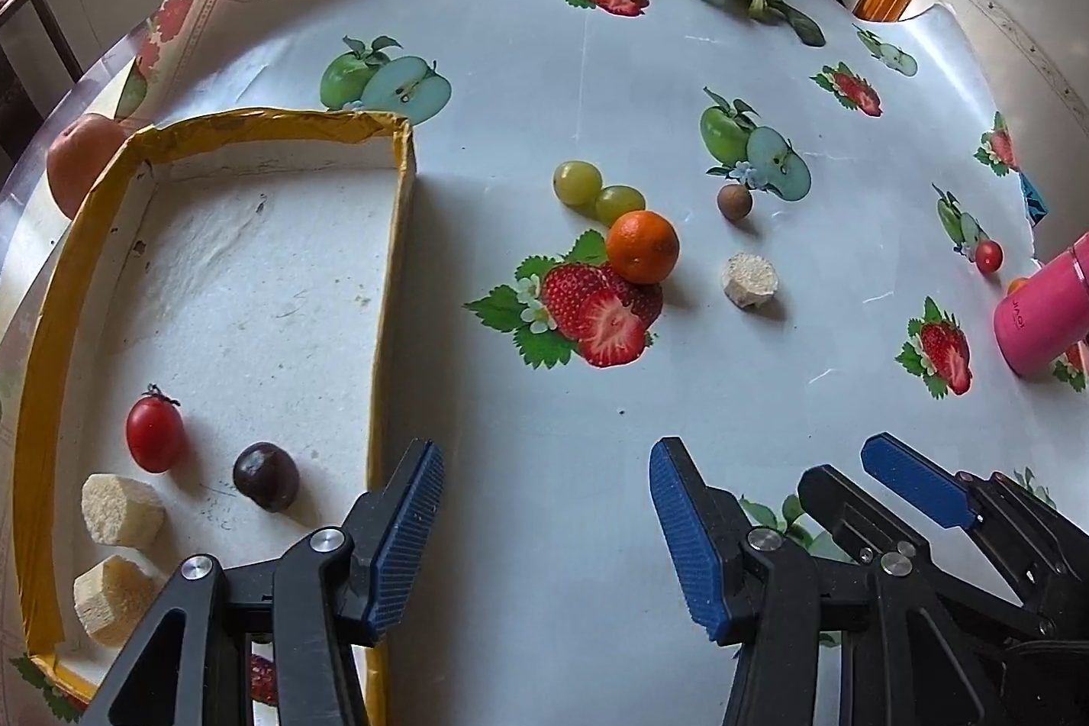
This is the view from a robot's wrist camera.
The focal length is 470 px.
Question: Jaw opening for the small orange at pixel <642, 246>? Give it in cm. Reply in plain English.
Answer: To fit around the small orange at pixel <642, 246>, the fingers should spread 3.5 cm.

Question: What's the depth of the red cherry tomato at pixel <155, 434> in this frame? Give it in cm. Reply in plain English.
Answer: From the lens, the red cherry tomato at pixel <155, 434> is about 14.4 cm away.

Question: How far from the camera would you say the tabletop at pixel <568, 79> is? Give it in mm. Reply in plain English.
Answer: The depth of the tabletop at pixel <568, 79> is 276 mm.

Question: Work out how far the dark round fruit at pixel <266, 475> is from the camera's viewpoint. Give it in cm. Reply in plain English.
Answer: The estimated depth of the dark round fruit at pixel <266, 475> from the camera is 15.0 cm.

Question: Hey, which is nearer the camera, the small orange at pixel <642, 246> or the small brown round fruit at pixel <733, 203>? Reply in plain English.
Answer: Between the small orange at pixel <642, 246> and the small brown round fruit at pixel <733, 203>, the lens is nearest to the small orange.

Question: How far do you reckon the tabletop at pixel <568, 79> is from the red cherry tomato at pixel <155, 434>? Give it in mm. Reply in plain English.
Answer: The estimated distance from the red cherry tomato at pixel <155, 434> to the tabletop at pixel <568, 79> is 304 mm.

